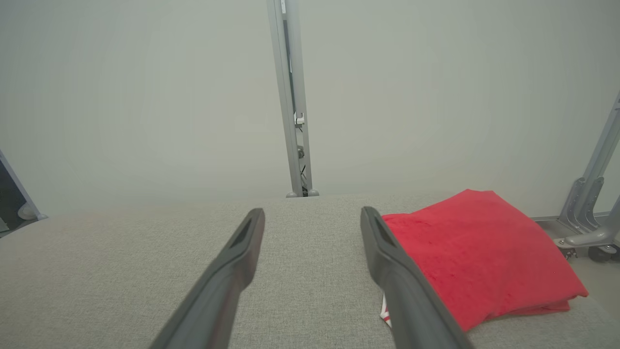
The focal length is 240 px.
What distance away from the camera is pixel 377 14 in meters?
0.606

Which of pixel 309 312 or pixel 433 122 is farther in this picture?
pixel 433 122

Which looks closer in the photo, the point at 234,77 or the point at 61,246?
the point at 61,246

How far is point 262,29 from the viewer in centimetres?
62.7

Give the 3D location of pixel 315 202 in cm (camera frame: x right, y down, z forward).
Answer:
(1.2, 1.9, 50.0)

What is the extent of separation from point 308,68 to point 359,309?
63.5 centimetres

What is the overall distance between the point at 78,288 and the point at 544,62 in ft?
3.759

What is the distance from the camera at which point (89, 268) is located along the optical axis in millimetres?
354

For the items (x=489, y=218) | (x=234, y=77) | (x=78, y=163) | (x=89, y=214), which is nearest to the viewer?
(x=489, y=218)

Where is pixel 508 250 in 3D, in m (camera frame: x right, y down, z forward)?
(0.219, 0.062, 0.256)

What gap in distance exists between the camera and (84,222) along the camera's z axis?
0.510 m

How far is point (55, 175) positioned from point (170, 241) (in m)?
0.779

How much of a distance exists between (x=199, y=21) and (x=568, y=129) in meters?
1.140

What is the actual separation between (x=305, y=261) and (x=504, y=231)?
0.244m

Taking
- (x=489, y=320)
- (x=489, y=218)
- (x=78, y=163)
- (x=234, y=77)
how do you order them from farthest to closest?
(x=78, y=163), (x=234, y=77), (x=489, y=218), (x=489, y=320)

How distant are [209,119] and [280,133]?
0.721 feet

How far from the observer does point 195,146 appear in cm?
76.7

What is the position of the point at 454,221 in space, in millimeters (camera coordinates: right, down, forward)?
(176, 34, 288)

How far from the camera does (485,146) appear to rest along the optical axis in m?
0.753

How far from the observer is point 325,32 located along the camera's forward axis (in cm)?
63.1

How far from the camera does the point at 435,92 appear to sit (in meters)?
0.687

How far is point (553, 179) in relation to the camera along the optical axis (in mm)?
795
